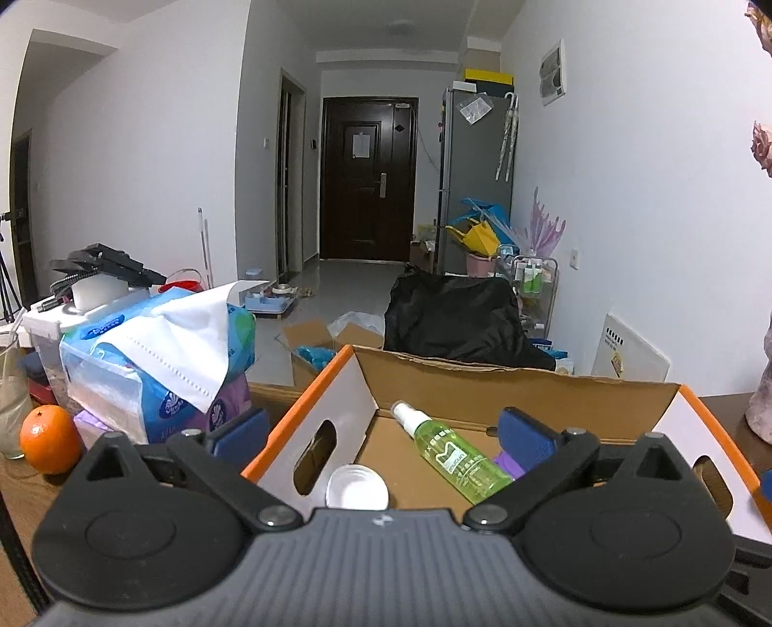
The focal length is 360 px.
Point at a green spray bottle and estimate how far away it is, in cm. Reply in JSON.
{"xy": [454, 458], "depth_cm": 24.4}
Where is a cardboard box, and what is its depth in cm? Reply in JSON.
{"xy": [352, 397], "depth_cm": 29.6}
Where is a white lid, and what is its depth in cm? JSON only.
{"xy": [408, 416], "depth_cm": 29.8}
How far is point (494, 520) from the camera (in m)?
0.058
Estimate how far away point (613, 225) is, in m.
1.148
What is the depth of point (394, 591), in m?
0.041
